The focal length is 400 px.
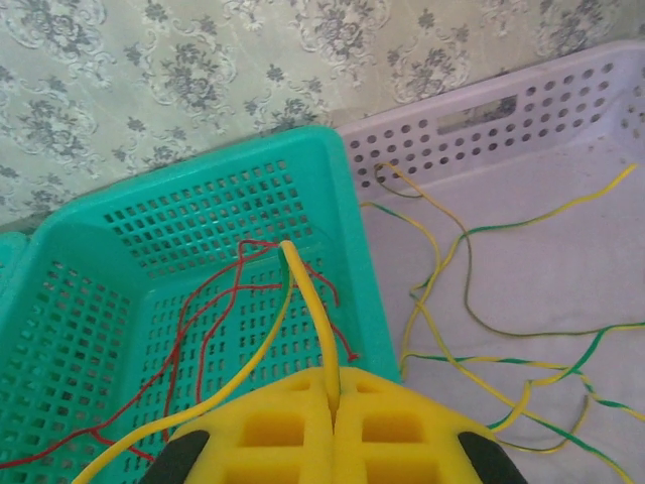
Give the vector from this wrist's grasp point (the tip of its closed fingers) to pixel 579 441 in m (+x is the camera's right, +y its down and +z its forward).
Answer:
(0.140, 0.076, 0.126)

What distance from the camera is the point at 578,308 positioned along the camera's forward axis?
0.875 feet

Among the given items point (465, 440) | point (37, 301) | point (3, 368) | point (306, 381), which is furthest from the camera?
point (37, 301)

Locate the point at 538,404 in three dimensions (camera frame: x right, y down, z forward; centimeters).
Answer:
(12.8, 9.8, 23.8)

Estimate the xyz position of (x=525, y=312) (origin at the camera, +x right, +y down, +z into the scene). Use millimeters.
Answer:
(138, 48, 274)

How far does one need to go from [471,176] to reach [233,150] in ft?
0.70

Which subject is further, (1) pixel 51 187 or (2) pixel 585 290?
(1) pixel 51 187

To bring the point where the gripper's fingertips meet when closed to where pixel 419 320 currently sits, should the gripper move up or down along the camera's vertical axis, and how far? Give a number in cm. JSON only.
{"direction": "down", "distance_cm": 2.2}

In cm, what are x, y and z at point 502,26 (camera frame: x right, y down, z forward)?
(13.1, -16.2, 29.4)

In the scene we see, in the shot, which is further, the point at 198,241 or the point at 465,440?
the point at 198,241

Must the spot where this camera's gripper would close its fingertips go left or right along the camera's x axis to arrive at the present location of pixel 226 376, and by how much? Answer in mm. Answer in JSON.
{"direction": "left", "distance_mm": 80}

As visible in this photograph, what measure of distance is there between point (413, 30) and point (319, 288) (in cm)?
21.0

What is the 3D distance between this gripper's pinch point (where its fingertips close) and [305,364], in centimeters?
20.9

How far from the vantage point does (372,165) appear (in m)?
0.35

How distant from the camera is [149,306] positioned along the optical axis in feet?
1.22

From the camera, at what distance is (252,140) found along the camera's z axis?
1.031 feet

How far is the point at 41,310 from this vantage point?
28.7 centimetres

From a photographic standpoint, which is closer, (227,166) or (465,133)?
(227,166)

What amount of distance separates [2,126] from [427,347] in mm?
350

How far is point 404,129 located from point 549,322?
0.18 meters

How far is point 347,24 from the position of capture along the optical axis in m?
0.28

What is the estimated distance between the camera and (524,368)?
0.25m

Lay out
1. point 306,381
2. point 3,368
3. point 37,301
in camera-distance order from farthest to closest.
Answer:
point 37,301
point 3,368
point 306,381

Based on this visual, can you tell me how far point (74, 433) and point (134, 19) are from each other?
280mm

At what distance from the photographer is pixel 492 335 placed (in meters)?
0.27

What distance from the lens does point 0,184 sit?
324mm

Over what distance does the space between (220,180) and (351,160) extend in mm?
112
